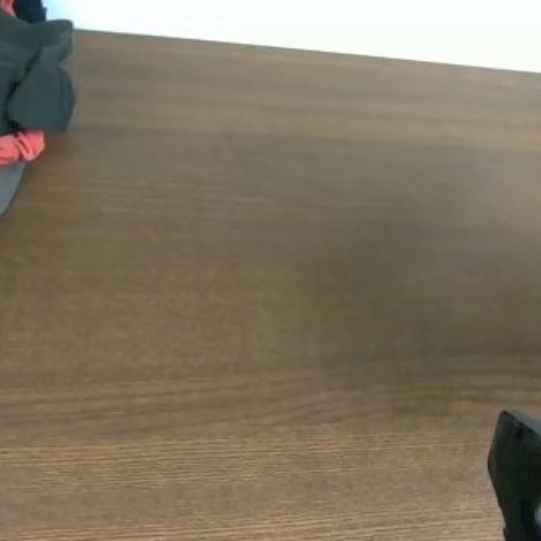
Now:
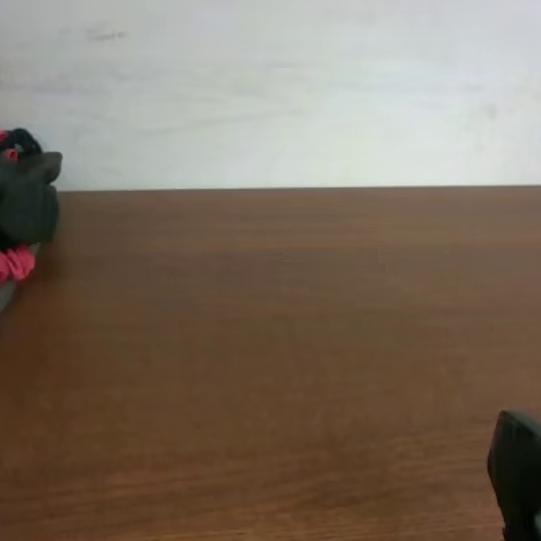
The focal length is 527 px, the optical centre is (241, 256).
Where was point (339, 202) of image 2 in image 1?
[356, 78]
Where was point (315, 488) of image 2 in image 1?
[307, 405]
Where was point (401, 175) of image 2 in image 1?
[425, 49]
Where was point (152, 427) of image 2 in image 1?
[169, 337]
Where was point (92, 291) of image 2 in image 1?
[103, 175]
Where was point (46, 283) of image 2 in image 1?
[54, 160]
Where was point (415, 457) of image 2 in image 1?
[392, 382]
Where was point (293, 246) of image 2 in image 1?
[304, 134]
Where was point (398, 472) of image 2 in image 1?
[376, 395]
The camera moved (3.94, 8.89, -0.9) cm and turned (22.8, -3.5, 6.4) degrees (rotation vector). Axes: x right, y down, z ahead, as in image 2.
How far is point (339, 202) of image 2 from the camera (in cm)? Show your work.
Same point in image 1: (356, 78)
Lens distortion: small
Without the rotation = (356, 78) rotated by (-22.8, 3.5, -6.4) degrees = (375, 280)
Shift in y = 280 - 202 = 78 px
Pixels from centre = 280 - 256 = 24 px
Depth = (focal length * move down - pixels from centre * move ahead) / shift = (527 * 8.89 - 24 * (-0.9)) / 78 = (4685.03 - (-21.6)) / 78 = 4706.63 / 78 = 60.3 cm
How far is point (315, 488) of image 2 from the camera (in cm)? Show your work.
Same point in image 1: (307, 405)
Lens distortion: small
Without the rotation = (307, 405) rotated by (-22.8, 3.5, -6.4) degrees = (393, 666)
Shift in y = 666 - 488 = 178 px
Pixels from centre = 666 - 256 = 410 px
Depth = (focal length * move down - pixels from centre * move ahead) / shift = (527 * 8.89 - 410 * (-0.9)) / 178 = (4685.03 - (-369)) / 178 = 5054.03 / 178 = 28.4 cm
